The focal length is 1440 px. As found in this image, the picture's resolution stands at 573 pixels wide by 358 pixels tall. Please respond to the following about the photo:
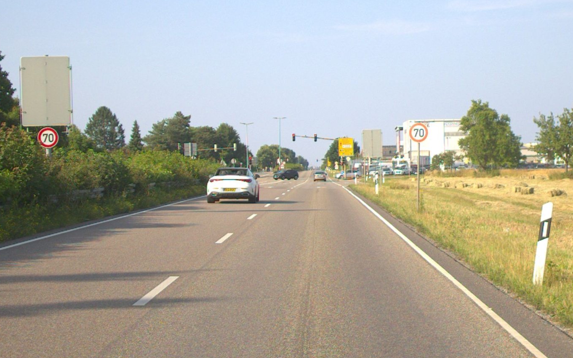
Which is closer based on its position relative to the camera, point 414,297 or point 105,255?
point 414,297

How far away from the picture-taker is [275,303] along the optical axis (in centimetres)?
1569

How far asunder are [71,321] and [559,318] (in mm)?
4879

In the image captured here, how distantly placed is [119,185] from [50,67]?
16.3 feet

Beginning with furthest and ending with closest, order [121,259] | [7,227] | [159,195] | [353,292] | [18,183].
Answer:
[159,195] > [18,183] > [7,227] > [121,259] > [353,292]

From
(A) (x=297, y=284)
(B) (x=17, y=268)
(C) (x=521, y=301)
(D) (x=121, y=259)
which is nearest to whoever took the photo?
(C) (x=521, y=301)

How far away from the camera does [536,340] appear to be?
12438 mm

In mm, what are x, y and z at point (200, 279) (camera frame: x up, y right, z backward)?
(-1280, -1113, -18648)

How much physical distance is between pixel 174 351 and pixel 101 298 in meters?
4.49

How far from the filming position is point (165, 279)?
1870cm

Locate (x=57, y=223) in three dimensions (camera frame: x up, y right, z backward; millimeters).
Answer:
(-988, -5124, -32487)

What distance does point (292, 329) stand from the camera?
43.1ft

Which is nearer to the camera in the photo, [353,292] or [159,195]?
[353,292]

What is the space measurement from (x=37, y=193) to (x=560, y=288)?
16818 millimetres

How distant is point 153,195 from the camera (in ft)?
160

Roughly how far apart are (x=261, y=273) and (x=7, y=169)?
38.6ft

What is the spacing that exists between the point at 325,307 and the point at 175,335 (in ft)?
9.18

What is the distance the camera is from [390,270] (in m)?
20.4

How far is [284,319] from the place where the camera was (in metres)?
14.0

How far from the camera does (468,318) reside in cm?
1416

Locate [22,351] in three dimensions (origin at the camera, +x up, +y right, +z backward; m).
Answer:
(-1.36, -2.10, -11.53)

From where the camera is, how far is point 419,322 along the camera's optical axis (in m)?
13.7
